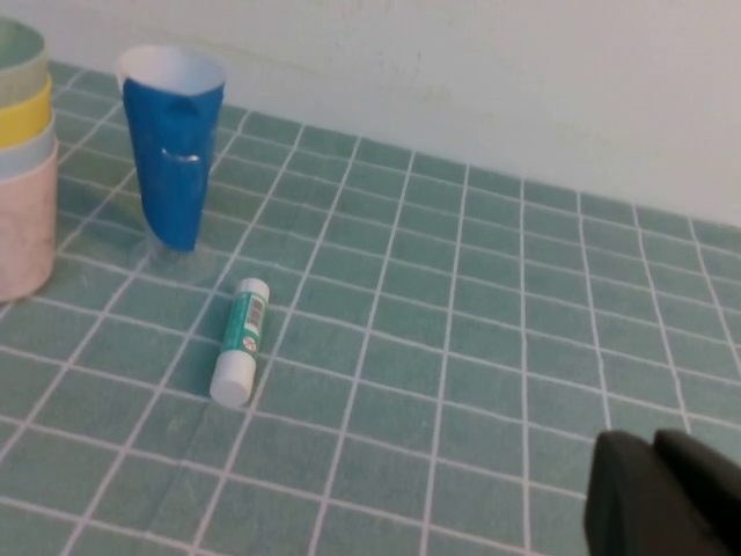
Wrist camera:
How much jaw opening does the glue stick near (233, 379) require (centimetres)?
1.9 centimetres
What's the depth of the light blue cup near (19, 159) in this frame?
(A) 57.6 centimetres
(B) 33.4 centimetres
(B)
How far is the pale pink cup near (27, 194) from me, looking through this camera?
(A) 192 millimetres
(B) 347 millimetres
(B)
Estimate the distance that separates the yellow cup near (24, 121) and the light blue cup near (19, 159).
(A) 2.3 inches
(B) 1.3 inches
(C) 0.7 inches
(C)
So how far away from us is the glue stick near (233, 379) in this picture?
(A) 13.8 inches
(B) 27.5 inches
(A)
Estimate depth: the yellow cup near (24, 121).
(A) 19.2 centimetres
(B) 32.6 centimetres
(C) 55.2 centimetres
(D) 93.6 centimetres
(B)
